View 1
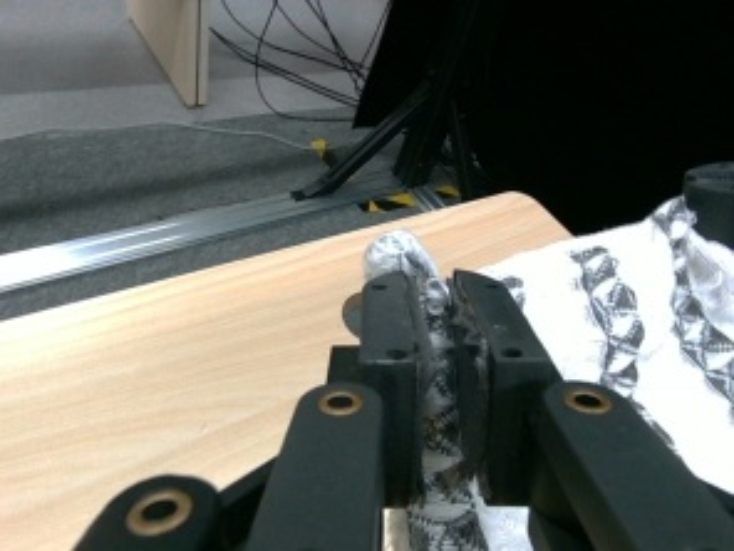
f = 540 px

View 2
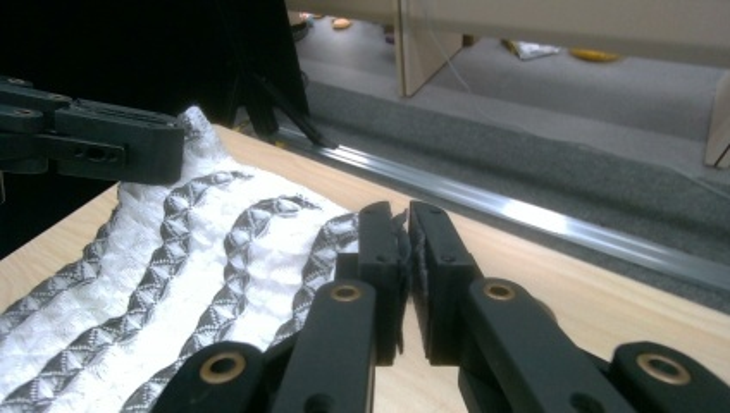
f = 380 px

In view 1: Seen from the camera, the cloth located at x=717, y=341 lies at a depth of 0.15 m.
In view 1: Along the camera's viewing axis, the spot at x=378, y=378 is 0.08 m out.
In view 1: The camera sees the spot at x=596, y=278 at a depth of 0.15 m.
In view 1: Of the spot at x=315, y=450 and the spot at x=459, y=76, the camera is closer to the spot at x=315, y=450.
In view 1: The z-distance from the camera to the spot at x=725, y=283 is 0.15 m.
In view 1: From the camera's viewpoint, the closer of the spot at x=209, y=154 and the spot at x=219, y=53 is the spot at x=209, y=154.
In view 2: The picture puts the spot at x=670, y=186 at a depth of 1.17 m.
